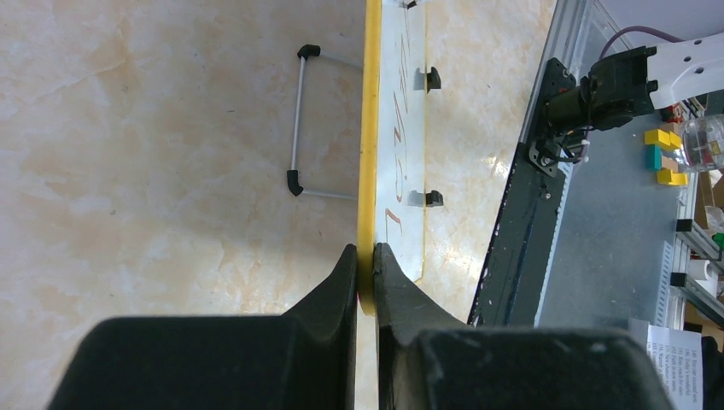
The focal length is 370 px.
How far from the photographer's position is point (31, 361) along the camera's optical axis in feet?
0.837

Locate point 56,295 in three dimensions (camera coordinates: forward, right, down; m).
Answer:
(0.265, -0.226, 0.065)

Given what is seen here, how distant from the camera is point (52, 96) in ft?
0.898

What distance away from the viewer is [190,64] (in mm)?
325

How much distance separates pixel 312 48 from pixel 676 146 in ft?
2.714

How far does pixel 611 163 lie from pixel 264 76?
0.648 m

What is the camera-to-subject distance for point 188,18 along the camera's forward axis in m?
0.328

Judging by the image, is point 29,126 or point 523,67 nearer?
point 29,126

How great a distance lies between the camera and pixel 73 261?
272 millimetres

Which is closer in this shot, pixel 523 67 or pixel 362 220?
pixel 362 220

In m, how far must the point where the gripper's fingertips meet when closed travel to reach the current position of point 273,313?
0.229

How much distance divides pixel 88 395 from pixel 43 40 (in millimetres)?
356

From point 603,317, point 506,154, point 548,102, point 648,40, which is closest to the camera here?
point 506,154

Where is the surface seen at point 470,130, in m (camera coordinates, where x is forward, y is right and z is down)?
(0.503, 0.140, -0.102)

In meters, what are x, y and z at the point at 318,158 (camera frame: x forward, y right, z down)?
(0.382, -0.051, -0.048)

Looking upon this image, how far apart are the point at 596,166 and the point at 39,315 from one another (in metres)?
0.770

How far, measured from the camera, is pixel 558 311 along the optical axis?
56.2 cm

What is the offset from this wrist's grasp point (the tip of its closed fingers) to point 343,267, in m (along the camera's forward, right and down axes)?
(-0.036, -0.008, 0.000)

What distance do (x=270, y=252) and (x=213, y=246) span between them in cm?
5.1

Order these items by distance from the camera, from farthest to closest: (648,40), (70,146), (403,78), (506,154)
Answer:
(648,40)
(506,154)
(70,146)
(403,78)

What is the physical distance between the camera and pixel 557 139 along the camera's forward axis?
580 mm

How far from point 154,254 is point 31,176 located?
99 millimetres

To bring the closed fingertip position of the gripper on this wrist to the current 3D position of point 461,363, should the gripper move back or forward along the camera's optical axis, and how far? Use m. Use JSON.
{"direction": "back", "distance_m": 0.117}

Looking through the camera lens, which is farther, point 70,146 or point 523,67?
point 523,67

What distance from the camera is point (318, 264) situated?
37.2cm

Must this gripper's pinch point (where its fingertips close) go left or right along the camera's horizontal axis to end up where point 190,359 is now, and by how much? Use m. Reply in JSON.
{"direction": "left", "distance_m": 0.016}

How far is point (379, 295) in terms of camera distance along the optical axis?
0.095 metres
